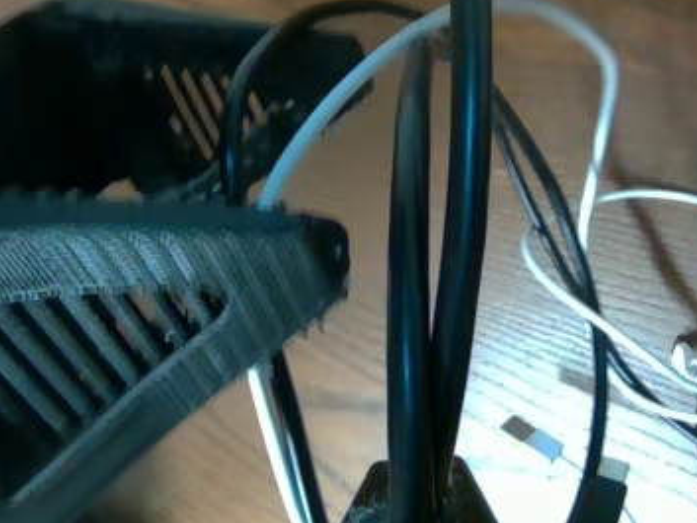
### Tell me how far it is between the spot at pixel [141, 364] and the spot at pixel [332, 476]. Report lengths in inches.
12 inches

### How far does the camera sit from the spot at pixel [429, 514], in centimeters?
7 centimeters

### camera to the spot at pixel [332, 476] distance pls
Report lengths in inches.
15 inches

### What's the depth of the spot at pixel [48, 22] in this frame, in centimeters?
16 centimeters

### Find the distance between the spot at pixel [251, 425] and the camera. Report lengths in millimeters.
410 millimeters

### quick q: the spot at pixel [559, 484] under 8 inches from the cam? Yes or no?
no

